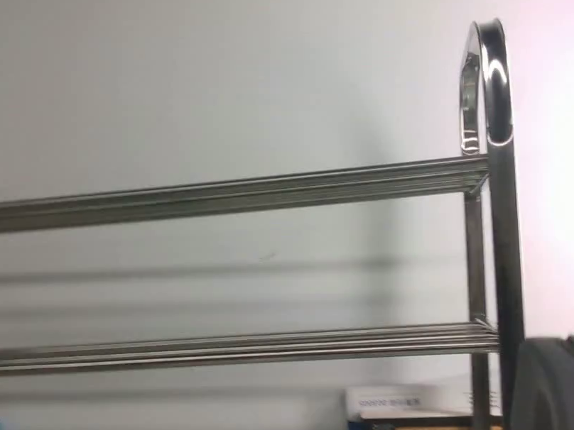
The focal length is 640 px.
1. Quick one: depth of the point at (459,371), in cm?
I'd estimate 84.6 centimeters.
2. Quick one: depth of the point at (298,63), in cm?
Somewhere near 98.8 centimeters.
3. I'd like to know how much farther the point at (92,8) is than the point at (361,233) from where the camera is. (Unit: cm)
Depth difference is 14.2 centimeters.
